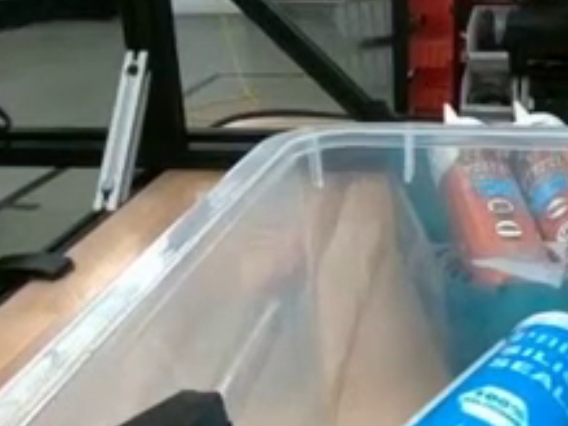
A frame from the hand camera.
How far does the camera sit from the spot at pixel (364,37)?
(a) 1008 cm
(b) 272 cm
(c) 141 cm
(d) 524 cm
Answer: (b)
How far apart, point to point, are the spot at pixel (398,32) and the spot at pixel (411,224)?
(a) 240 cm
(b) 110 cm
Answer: (a)
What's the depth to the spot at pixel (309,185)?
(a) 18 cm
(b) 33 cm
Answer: (b)
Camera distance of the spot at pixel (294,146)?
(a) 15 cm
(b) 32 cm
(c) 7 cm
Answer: (b)
